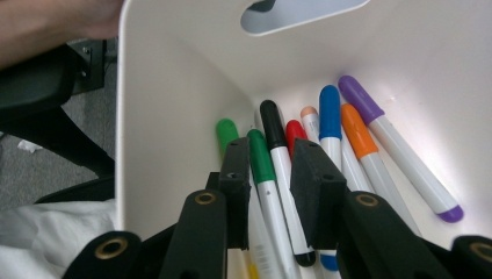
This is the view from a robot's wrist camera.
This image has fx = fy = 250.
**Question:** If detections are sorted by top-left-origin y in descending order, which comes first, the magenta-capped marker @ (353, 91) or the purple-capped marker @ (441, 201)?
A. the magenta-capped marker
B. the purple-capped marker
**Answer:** B

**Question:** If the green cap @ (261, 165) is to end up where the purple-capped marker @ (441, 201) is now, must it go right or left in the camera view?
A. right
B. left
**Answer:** A

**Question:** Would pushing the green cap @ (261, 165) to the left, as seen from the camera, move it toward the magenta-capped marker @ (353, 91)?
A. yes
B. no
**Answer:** B

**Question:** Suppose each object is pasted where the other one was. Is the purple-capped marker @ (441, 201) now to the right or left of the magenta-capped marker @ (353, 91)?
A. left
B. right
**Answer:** A

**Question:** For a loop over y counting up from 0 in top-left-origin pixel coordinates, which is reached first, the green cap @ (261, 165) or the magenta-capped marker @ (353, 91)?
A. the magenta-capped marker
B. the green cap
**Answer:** A

